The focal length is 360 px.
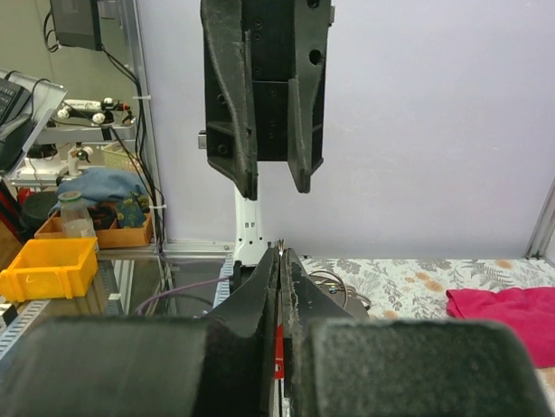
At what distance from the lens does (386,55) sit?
2.477 feet

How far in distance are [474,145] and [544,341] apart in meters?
0.451

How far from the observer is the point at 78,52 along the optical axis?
2.129 m

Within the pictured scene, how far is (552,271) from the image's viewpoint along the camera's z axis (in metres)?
0.857

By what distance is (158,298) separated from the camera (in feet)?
2.428

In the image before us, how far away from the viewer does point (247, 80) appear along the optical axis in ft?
0.599

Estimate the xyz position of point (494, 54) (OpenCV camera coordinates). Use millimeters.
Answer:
(472, -334, 755)

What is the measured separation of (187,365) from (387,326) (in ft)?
0.062

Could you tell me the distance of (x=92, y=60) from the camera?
2.146m

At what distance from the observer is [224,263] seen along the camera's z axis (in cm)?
86.0

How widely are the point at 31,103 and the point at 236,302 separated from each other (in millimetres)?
717

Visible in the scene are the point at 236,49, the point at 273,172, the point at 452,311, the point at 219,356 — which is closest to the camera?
the point at 219,356

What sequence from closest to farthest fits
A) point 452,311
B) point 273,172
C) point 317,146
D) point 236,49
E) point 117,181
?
point 236,49 → point 317,146 → point 452,311 → point 273,172 → point 117,181

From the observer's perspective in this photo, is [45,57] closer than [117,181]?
No

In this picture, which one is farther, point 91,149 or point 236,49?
point 91,149

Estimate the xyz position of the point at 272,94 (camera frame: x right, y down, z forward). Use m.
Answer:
(-0.003, -0.070, 0.219)

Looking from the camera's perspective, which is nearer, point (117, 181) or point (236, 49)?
point (236, 49)

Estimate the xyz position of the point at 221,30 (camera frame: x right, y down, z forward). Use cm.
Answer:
(-3.0, -9.5, 18.8)

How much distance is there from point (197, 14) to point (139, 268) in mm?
569

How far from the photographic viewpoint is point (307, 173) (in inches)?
6.43

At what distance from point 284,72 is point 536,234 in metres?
1.026

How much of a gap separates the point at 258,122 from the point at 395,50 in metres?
0.654

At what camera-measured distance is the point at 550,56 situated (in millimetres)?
755
